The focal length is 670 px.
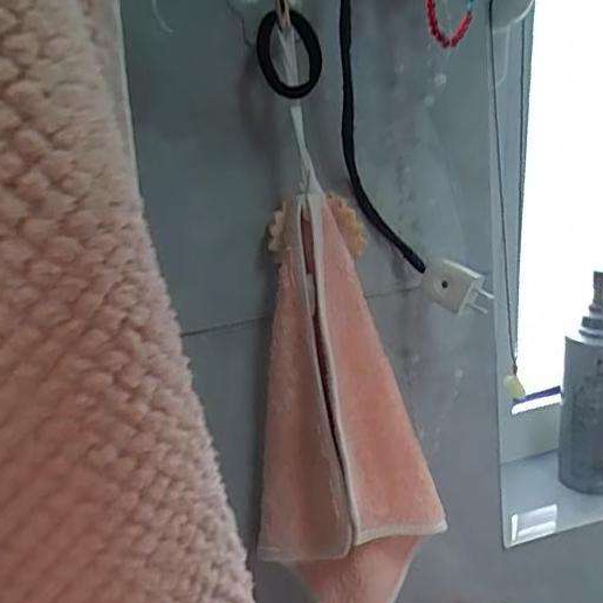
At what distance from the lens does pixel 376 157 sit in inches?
20.14

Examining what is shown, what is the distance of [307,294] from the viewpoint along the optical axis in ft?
1.592

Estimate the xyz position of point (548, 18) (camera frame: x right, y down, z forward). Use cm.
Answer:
(22.8, -26.1, 62.8)

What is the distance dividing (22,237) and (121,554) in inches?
3.03

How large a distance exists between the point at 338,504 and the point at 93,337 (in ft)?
1.208

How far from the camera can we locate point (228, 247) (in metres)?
0.522

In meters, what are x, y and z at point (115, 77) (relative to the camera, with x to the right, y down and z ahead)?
(-0.056, -0.068, 0.204)

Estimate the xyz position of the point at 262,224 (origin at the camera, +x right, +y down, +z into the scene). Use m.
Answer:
(-0.031, -0.061, 0.532)

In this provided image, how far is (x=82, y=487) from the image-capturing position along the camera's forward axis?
150 millimetres

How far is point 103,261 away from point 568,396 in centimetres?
66.1

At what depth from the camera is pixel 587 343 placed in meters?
0.685

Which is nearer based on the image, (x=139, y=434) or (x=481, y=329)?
(x=139, y=434)

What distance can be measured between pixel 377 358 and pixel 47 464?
0.380m

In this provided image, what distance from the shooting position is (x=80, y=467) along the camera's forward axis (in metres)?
0.149

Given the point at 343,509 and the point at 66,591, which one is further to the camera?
the point at 343,509

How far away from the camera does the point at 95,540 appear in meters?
0.153

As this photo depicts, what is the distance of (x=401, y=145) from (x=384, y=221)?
60 mm

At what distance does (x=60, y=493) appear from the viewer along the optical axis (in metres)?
0.148

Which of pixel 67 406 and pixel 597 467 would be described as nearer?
pixel 67 406

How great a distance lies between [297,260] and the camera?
488mm

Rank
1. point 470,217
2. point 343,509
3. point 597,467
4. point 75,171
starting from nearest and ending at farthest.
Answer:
point 75,171
point 343,509
point 470,217
point 597,467

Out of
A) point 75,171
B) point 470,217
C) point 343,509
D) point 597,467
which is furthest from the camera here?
point 597,467

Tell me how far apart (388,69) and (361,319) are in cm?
18.3
